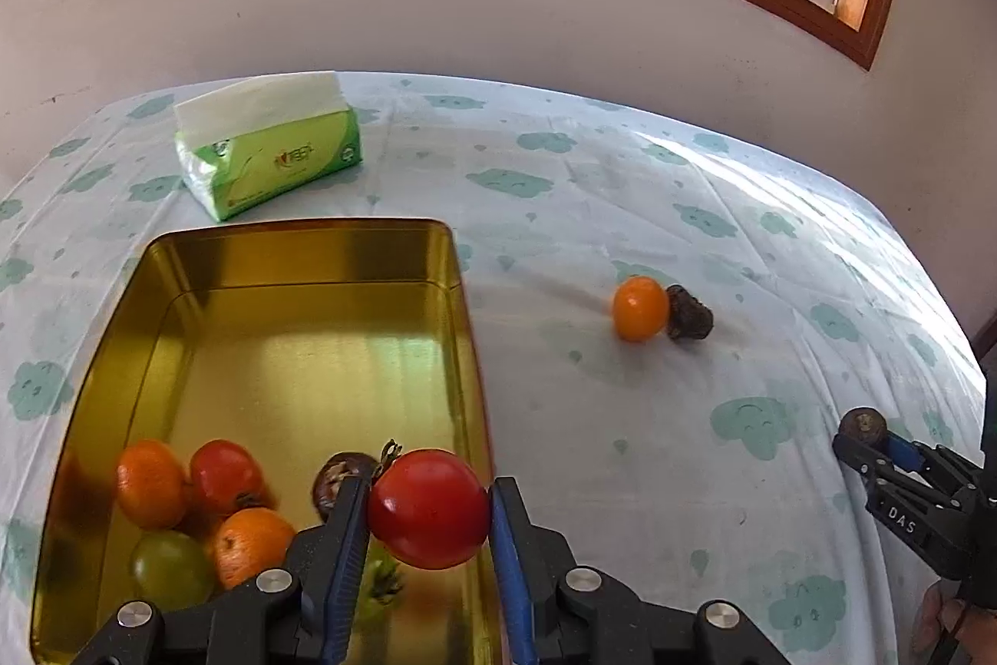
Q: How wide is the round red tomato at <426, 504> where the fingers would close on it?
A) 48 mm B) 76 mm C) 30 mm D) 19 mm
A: C
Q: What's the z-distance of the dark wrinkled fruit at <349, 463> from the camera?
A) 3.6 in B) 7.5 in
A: B
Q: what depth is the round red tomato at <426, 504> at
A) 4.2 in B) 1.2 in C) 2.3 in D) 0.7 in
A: A
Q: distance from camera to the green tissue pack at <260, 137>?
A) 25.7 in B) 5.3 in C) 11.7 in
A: C
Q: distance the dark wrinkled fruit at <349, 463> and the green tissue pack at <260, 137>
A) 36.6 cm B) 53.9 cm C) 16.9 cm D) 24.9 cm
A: D
